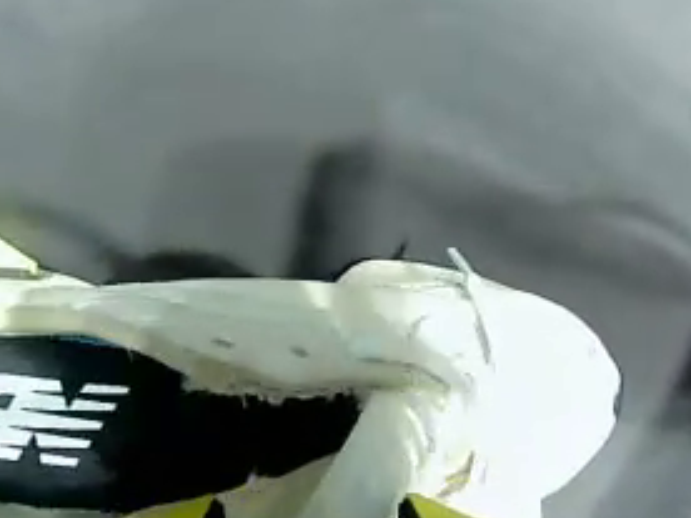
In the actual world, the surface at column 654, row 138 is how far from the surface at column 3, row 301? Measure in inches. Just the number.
12.8
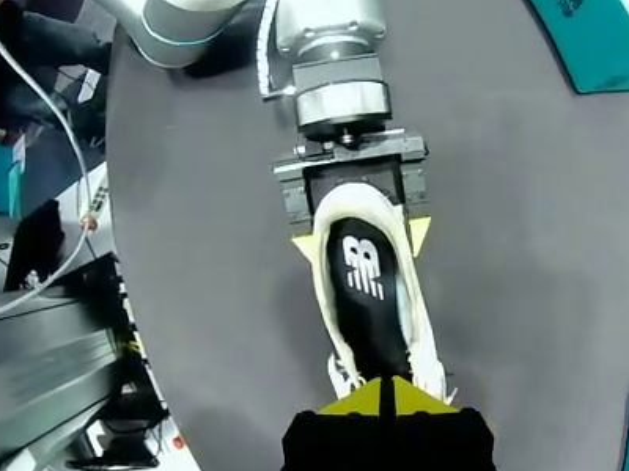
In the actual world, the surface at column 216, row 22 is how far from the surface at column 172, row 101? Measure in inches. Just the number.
6.4
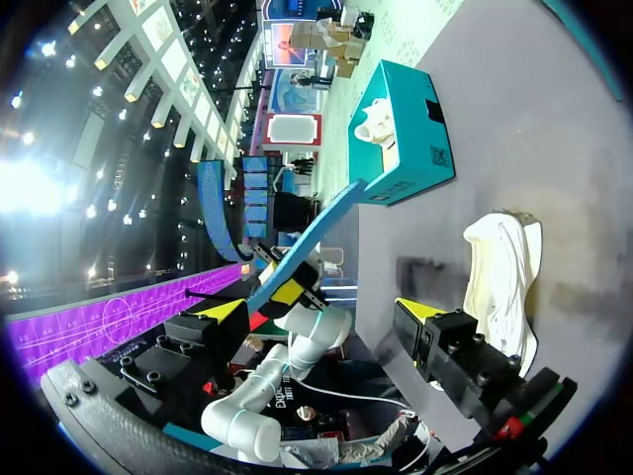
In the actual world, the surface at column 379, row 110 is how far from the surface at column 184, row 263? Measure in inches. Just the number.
337.7
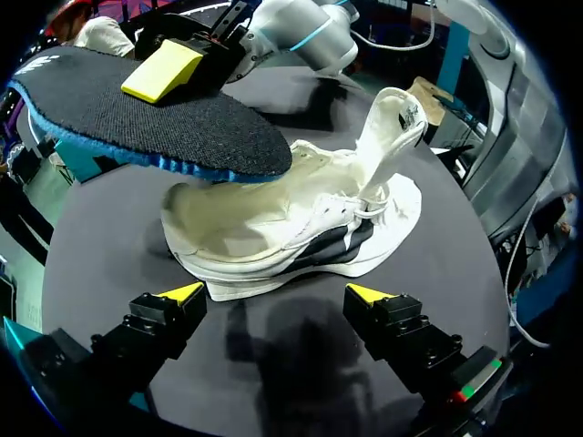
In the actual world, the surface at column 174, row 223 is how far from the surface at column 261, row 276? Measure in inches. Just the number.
2.9
